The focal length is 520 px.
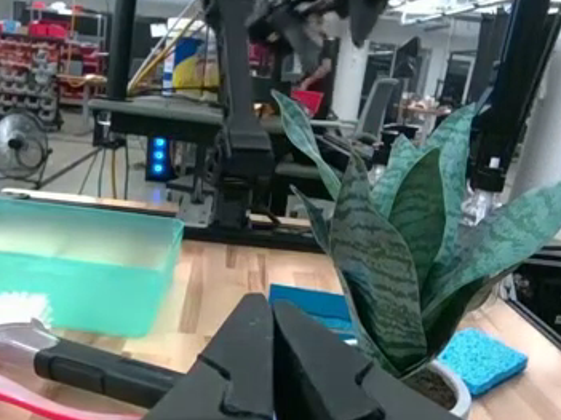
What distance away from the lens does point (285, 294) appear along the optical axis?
1.907ft

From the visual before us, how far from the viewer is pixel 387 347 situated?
32.0cm

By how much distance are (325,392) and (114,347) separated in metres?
0.420

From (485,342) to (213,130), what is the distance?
0.542 metres

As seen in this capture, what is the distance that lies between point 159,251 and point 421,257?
1.229ft

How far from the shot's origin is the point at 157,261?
1.993 ft

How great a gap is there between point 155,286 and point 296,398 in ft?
1.292

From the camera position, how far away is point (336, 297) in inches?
22.75

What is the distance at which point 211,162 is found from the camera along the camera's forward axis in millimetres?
738

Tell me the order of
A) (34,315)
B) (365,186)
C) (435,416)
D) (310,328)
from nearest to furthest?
(435,416), (310,328), (365,186), (34,315)

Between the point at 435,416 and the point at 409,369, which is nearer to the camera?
the point at 435,416

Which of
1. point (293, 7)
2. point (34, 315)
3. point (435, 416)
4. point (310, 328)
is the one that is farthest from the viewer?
point (293, 7)

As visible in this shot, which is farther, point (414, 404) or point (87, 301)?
point (87, 301)

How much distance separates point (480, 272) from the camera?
0.292 meters

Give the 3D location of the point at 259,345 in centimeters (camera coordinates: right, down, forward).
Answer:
(-0.3, 2.1, 8.0)

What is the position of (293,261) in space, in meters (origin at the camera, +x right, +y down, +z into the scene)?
(0.016, 0.073, 0.736)

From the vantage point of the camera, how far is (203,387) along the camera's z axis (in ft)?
0.216

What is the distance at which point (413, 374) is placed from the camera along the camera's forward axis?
0.345m

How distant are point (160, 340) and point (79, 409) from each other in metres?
0.119

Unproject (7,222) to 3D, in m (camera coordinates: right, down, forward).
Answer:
(-0.326, 0.015, 0.586)

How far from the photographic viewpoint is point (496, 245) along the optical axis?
0.294 metres

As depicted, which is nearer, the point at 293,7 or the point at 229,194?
the point at 293,7

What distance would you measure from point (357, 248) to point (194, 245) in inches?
18.32
